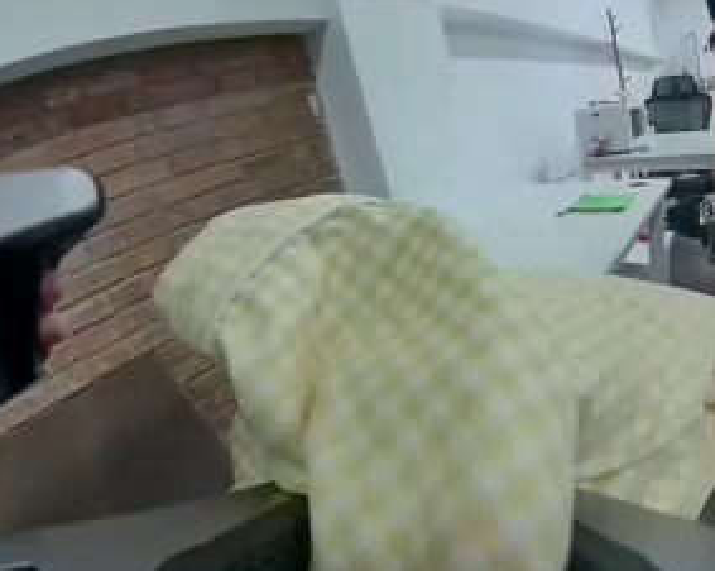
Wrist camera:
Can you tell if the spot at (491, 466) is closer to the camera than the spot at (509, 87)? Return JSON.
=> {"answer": true}
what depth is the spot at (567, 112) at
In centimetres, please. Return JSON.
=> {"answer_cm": 202.1}
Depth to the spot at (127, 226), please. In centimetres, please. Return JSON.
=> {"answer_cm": 81.0}
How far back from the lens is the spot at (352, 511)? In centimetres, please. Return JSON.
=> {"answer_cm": 7.2}
